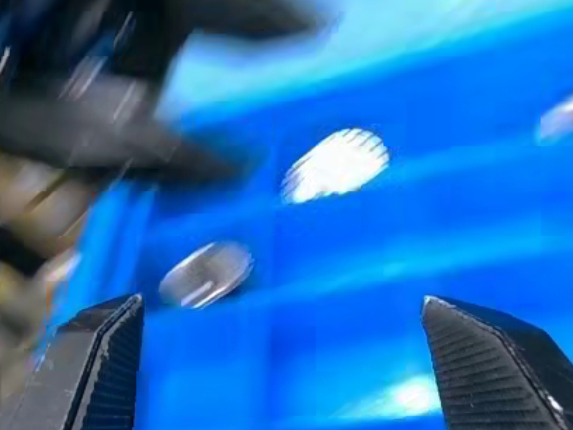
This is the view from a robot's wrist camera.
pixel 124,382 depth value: 81 millimeters
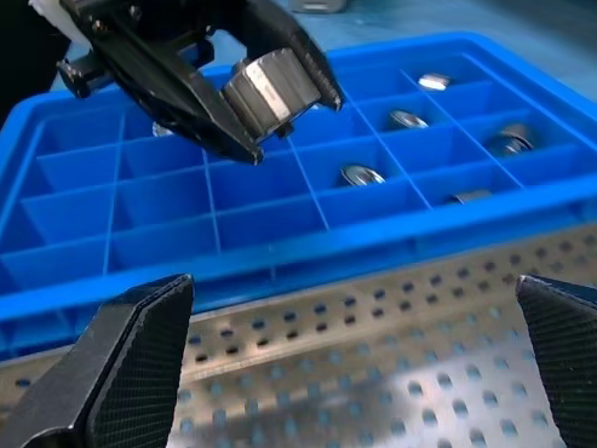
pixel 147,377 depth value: 74 millimeters
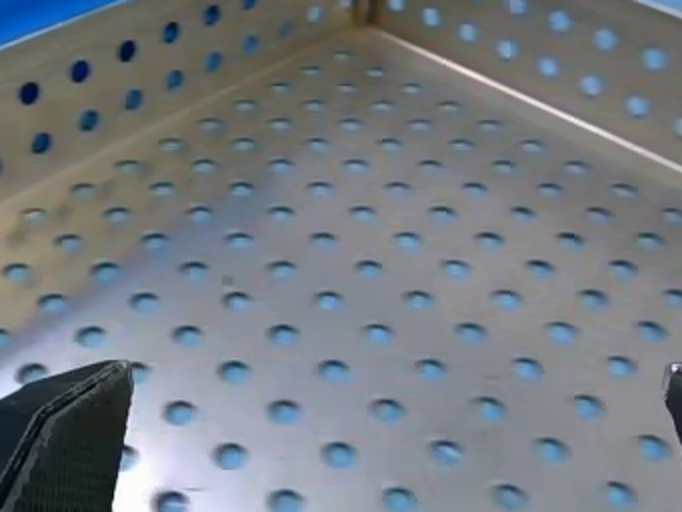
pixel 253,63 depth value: 252 millimeters
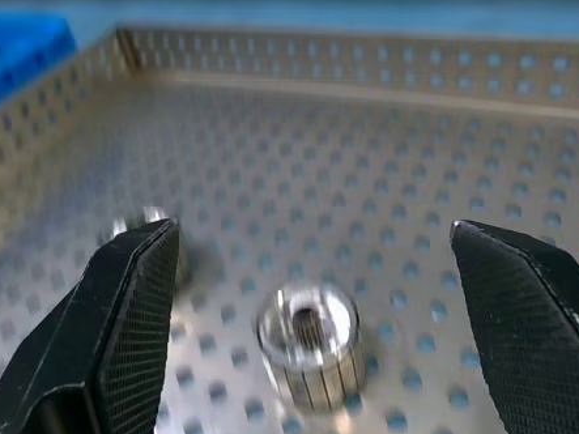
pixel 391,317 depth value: 191 millimeters
